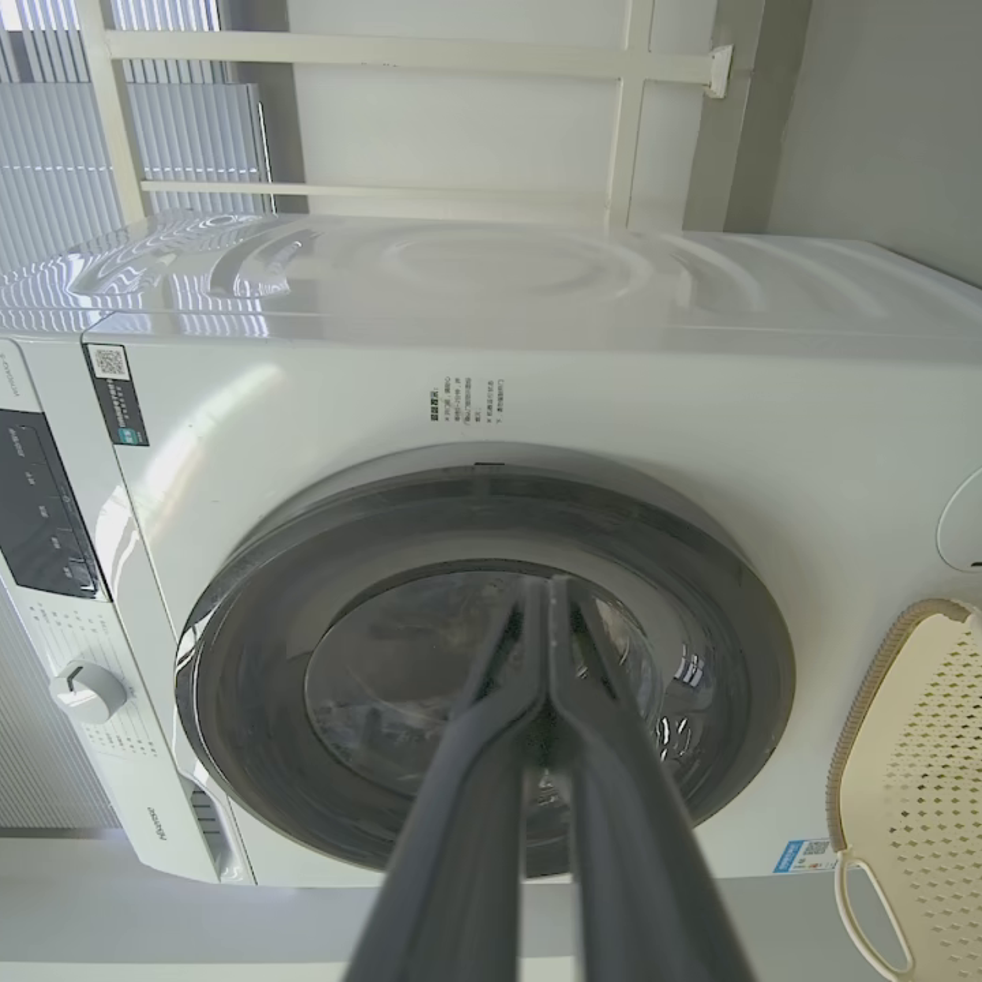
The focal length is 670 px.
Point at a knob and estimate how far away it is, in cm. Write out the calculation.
Position in the image: (86, 690)
Edge pixels: (64, 668), (111, 715)
Span in pixels = sqrt((111 - 64)^2 + (715 - 668)^2) = 66 px
Real span: about 5.0 cm
Depth = focal length * real span / span in pixels = 670 * 5.0 / 66 = 50.8 cm
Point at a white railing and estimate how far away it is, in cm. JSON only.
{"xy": [626, 63], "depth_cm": 100.3}
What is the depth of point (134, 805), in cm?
58.0
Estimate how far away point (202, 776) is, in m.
0.552
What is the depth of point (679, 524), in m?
0.407
